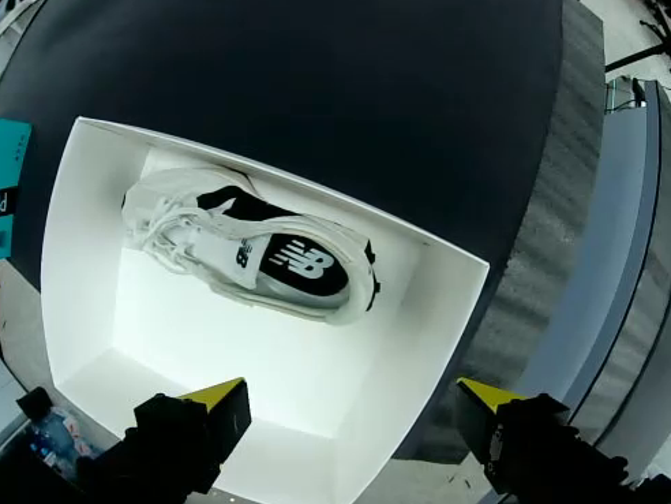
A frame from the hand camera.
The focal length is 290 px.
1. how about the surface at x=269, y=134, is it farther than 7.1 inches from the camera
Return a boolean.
true
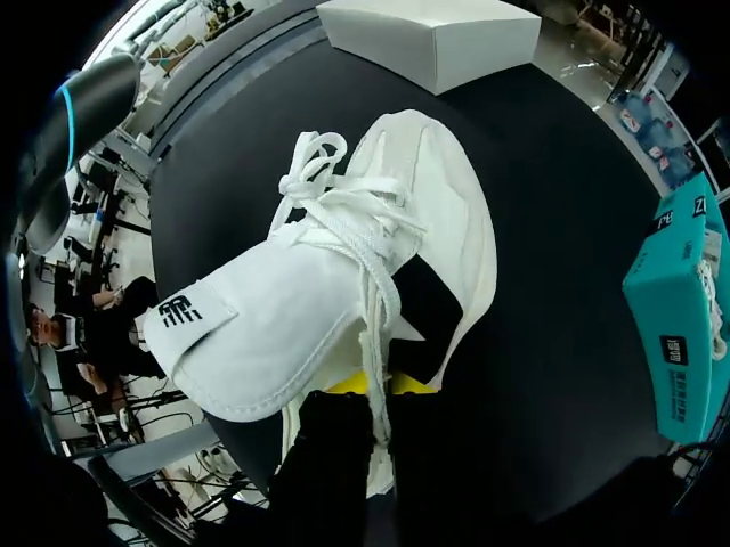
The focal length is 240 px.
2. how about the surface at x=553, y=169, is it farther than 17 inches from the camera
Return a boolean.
false
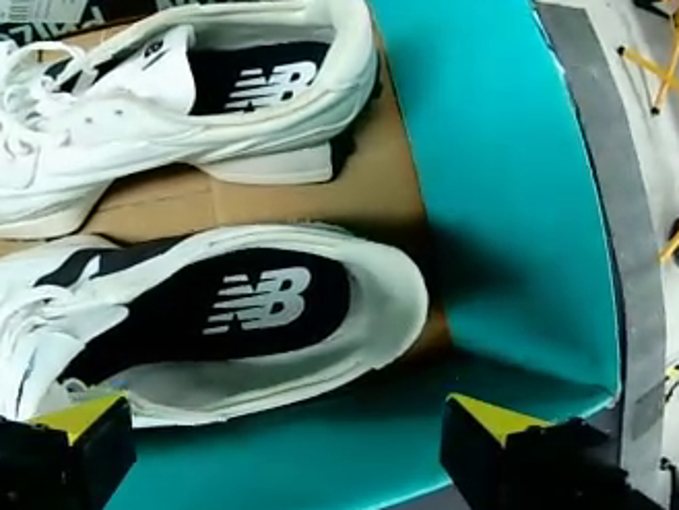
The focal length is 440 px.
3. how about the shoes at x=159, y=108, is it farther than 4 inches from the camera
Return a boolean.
true
